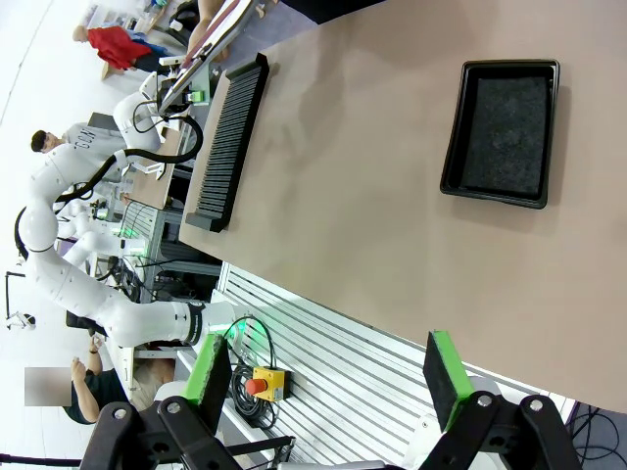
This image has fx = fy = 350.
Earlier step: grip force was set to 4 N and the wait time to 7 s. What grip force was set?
The grip force was set to 4 N.
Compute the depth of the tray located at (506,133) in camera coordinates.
14.9in
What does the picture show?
It shows a robot workspace with black items on a brown table, white robot arms and a few people nearby.
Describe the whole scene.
A brown work surface holds a shallow black tray and a long ribbed black rack. White robot arms, a slatted metal platform and a yellow box with a red button are beside it, with people in the background. Gripper fingers with green pads show at the bottom edge.
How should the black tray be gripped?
Gently, by its rim.
